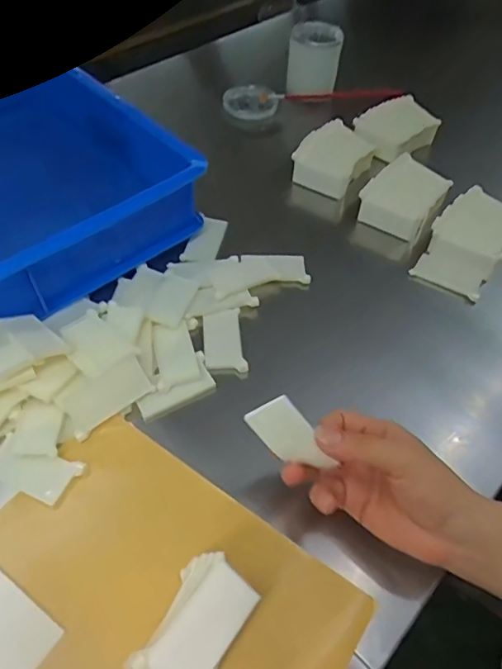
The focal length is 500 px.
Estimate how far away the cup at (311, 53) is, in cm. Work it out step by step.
Endpoints: (314, 20), (314, 94)
Real size ≈ 11.8 cm
Size in pixels = 94 - 20 = 74 px
Distance from the camera = focal length × real size / size in pixels = 500 × 11.8 / 74 = 79.7 cm
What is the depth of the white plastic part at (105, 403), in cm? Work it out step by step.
Endpoints: (60, 439), (147, 377)
Real size ≈ 9.3 cm
Size in pixels = √((147 - 60)² + (439 - 377)²) = 107 px
Distance from the camera = focal length × real size / size in pixels = 500 × 9.3 / 107 = 43.5 cm
